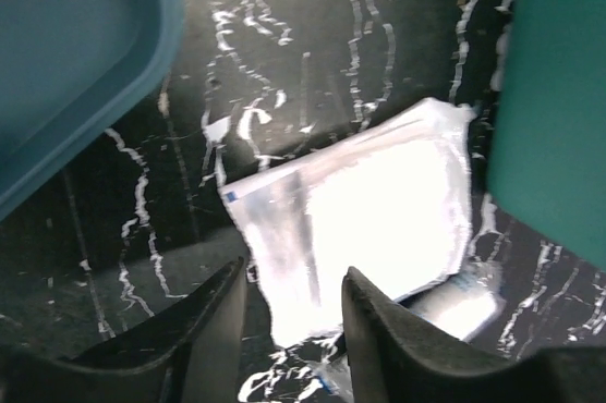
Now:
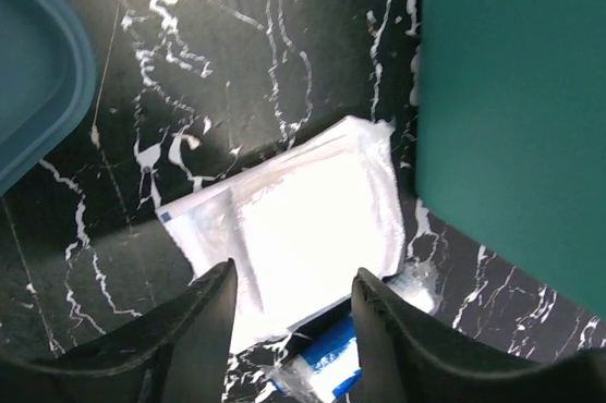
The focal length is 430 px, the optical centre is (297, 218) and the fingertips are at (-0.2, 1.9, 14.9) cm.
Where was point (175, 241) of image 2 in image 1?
[236, 224]
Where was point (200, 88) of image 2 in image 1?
[276, 58]
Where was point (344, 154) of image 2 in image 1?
[422, 139]
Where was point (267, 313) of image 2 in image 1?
[323, 306]
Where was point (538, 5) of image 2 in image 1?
out of view
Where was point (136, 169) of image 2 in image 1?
[202, 143]
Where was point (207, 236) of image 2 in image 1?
[270, 221]
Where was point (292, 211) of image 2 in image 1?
[364, 198]
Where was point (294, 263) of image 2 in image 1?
[359, 254]
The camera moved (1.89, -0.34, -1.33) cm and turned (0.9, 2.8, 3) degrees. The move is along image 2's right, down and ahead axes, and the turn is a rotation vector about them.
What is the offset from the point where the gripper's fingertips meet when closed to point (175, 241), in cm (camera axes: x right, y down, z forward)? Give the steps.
Same point in image 1: (236, 224)
Lens distortion: small
Corrected for the turn = (236, 224) rotated by (-0.9, -2.8, -3) degrees = (215, 235)
Shift in x = 215 - 175 = 40 px
Pixels from centre = 215 - 297 = -82 px
Depth = (focal length * move right - pixels from centre * move ahead) / shift = (430 * 1.89 - (-82) * (-1.33)) / 40 = (812.7 - 109.06) / 40 = 703.64 / 40 = 17.6 cm
Right of the camera = (x - centre x) * depth / focal length = (175 - 297) * 17.6 / 430 = -5.0 cm
Down from the camera = (y - centre y) * depth / focal length = (241 - 218) * 17.6 / 430 = 0.9 cm
From the fingertips = (right, down, depth) - fingertips = (-5.0, 0.9, 17.6) - (-0.2, 1.9, 14.9) = (-4.8, -1.0, 2.7) cm
If I closed now, would that point be between the fingertips? no
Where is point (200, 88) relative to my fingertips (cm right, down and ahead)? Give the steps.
Same point in image 1: (276, 58)
Lens distortion: small
Corrected for the turn = (276, 58) rotated by (-0.9, -2.8, -3) degrees = (247, 67)
Shift in x = 247 - 200 = 47 px
Pixels from centre = 247 - 297 = -50 px
Depth = (focal length * move right - pixels from centre * move ahead) / shift = (430 * 1.89 - (-50) * (-1.33)) / 47 = (812.7 - 66.5) / 47 = 746.2 / 47 = 15.9 cm
Right of the camera = (x - centre x) * depth / focal length = (200 - 297) * 15.9 / 430 = -3.6 cm
Down from the camera = (y - centre y) * depth / focal length = (88 - 218) * 15.9 / 430 = -4.8 cm
From the fingertips = (right, down, depth) - fingertips = (-3.6, -4.8, 15.9) - (-0.2, 1.9, 14.9) = (-3.4, -6.7, 1.0) cm
If I closed now, would that point be between the fingertips? no
